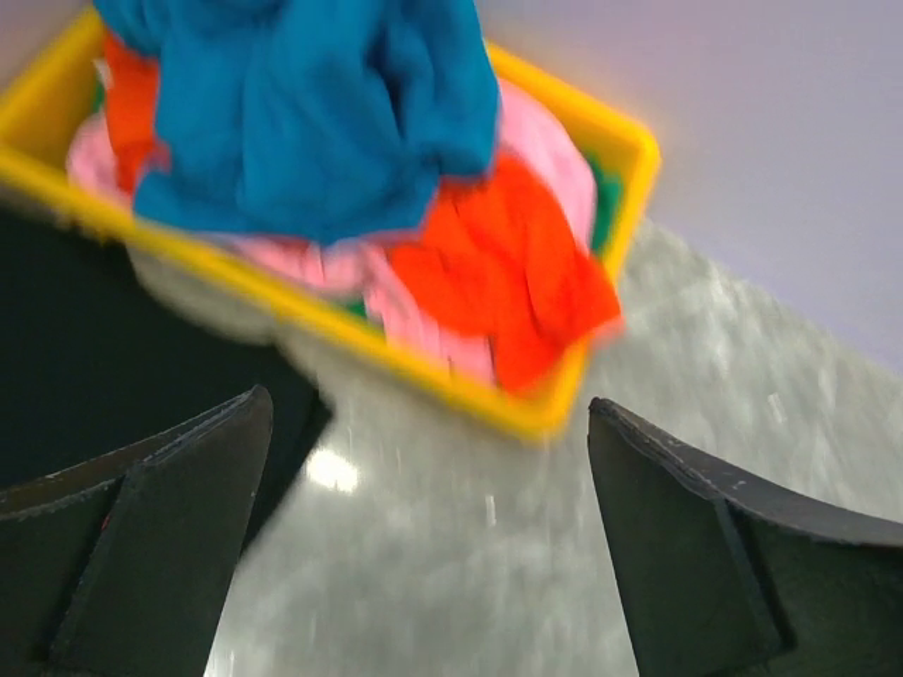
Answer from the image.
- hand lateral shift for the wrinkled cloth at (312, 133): Left: 2.6 in.
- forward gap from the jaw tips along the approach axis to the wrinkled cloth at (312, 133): 6.9 in.
